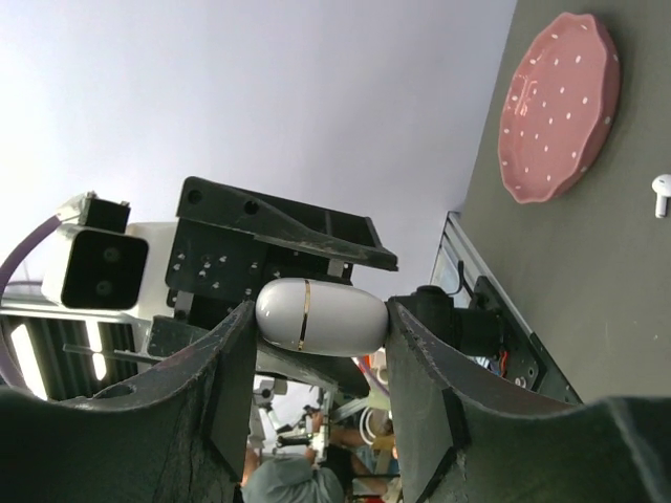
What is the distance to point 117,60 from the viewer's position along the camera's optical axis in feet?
2.09

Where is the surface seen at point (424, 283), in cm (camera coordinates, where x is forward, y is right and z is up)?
(86.1, 18.6, -6.0)

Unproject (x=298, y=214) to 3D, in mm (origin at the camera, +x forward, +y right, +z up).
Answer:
(222, -20, 22)

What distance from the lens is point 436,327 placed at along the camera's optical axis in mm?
492

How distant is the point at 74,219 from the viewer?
0.712 feet

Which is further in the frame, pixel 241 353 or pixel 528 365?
pixel 528 365

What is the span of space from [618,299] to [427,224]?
1.513ft

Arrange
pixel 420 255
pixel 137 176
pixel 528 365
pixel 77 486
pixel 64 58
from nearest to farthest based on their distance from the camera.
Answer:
pixel 77 486
pixel 528 365
pixel 64 58
pixel 137 176
pixel 420 255

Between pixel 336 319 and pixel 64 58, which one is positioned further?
pixel 64 58

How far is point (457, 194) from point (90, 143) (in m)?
0.66

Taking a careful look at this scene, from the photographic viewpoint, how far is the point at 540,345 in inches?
17.90

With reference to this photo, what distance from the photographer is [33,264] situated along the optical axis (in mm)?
801

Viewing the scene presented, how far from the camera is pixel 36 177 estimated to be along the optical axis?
2.375 ft

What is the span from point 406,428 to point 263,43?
66.1cm

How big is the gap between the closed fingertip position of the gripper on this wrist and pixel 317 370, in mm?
31

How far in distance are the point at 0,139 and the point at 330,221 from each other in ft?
2.48

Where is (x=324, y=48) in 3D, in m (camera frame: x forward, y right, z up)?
(0.641, -0.017, 0.323)

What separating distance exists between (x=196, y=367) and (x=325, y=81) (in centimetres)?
65.4

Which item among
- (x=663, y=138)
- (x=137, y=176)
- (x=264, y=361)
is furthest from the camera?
(x=137, y=176)

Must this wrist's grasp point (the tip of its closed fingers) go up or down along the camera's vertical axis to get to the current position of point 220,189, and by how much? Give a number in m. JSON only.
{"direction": "up", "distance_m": 0.053}

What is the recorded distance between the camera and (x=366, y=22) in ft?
2.05

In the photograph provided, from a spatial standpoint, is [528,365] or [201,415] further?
[528,365]

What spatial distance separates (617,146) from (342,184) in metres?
0.46

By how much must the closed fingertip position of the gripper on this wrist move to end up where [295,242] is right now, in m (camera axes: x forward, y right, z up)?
(0.032, -0.014, 0.026)

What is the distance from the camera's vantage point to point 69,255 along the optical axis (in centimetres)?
19.9

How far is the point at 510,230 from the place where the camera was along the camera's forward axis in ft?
1.80

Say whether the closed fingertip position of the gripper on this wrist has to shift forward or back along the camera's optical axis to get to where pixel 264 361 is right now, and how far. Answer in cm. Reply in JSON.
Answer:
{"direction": "forward", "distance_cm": 3.2}
